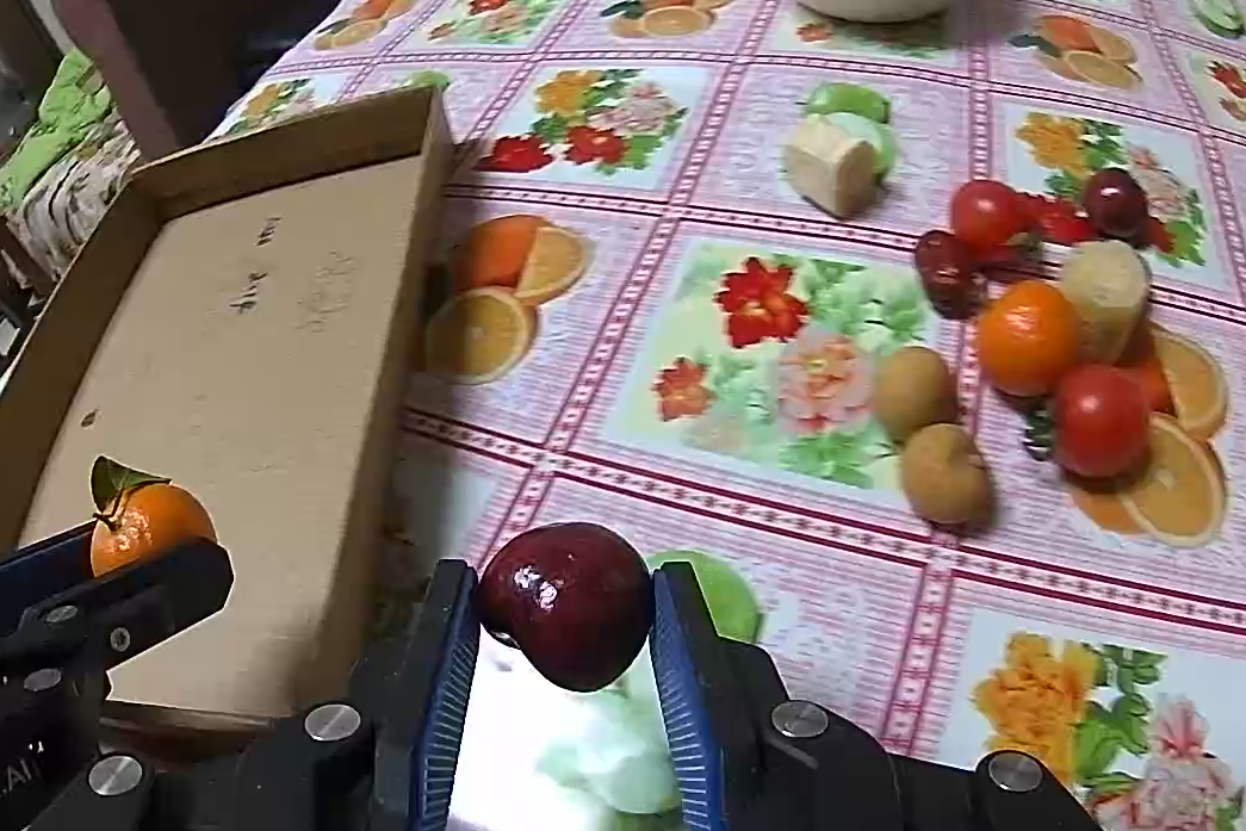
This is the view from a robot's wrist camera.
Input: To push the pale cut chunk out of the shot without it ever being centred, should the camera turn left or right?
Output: Left
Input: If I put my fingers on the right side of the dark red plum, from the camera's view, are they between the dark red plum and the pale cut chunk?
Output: Yes
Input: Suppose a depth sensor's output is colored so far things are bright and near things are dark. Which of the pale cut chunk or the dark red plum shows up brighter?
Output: The pale cut chunk
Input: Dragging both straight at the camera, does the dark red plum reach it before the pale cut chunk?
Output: Yes
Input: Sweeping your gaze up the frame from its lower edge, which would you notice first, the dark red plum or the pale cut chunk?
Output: The dark red plum
